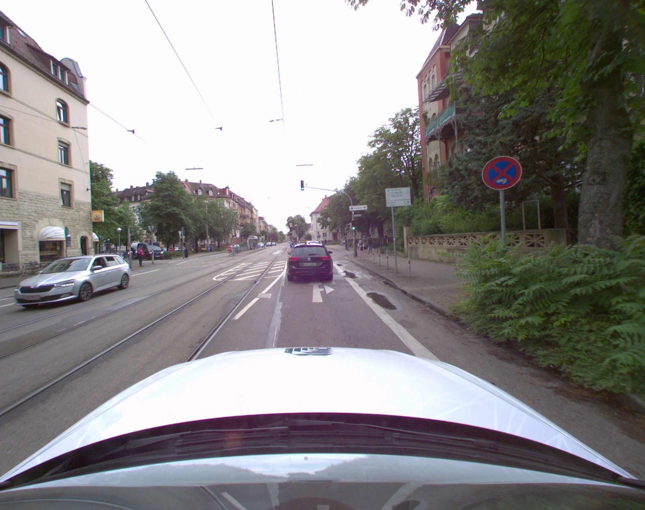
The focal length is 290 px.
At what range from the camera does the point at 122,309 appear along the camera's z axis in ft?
22.5

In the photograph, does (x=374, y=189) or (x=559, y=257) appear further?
(x=374, y=189)

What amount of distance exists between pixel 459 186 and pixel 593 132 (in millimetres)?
5700

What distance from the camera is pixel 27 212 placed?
18751 millimetres

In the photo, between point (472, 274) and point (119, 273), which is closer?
point (472, 274)

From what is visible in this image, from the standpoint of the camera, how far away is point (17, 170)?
59.2ft

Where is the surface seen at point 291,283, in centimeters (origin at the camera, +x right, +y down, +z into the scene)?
(-118, 102, 1051)

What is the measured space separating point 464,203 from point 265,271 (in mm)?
9714

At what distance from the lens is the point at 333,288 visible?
975 centimetres

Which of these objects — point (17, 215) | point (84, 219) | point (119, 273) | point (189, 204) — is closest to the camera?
point (119, 273)

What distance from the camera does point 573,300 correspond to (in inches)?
152

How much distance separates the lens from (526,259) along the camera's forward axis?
161 inches

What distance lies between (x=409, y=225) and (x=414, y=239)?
2.06 meters

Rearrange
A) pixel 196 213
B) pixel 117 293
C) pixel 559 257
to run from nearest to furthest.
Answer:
pixel 559 257 < pixel 117 293 < pixel 196 213

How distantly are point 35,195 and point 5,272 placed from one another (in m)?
5.87

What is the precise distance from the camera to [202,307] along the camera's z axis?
677 cm

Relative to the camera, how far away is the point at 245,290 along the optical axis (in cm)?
934

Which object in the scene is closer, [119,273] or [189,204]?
[119,273]

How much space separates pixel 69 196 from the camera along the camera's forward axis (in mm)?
22786

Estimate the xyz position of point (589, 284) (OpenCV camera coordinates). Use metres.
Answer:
(3.22, 0.35, 3.74)

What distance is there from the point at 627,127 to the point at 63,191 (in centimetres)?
3172

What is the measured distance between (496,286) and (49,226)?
2867 centimetres

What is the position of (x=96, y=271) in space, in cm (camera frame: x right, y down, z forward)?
(-770, 55, 930)
